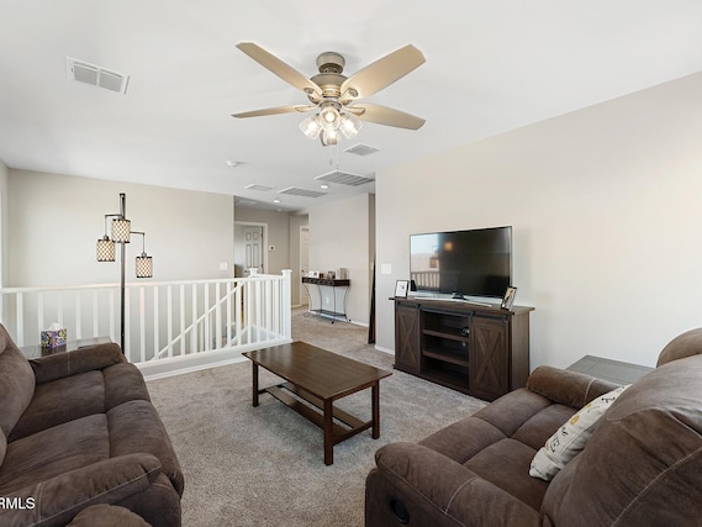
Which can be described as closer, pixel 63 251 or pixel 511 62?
pixel 511 62

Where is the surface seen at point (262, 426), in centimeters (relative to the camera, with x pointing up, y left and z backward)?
(-124, 68, -250)

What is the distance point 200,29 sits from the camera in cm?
176

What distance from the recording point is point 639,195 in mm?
2606

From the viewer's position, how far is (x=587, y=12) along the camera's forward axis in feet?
5.66

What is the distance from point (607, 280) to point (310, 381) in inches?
98.8

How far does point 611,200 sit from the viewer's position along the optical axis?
274 centimetres

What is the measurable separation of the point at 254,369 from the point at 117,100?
2.38 m

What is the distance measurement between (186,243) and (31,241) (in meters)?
2.01

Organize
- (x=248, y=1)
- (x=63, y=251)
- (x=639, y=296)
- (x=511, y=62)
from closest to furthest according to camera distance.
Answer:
1. (x=248, y=1)
2. (x=511, y=62)
3. (x=639, y=296)
4. (x=63, y=251)

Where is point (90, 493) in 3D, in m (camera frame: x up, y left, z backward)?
(-0.67, 0.76, -0.95)

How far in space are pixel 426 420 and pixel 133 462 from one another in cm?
213

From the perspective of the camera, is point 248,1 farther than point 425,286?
No

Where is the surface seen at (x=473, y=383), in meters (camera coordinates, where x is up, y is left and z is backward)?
(-1.10, -1.12, -3.09)

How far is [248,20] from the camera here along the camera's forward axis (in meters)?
1.71

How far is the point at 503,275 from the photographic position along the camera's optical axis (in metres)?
3.07

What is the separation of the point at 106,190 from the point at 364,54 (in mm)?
4908

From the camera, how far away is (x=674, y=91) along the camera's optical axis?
2.44m

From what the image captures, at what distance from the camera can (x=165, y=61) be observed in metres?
2.03

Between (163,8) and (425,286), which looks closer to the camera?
(163,8)

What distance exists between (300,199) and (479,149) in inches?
156

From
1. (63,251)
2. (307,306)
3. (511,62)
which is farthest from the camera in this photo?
(307,306)

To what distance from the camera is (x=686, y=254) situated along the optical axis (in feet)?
7.97
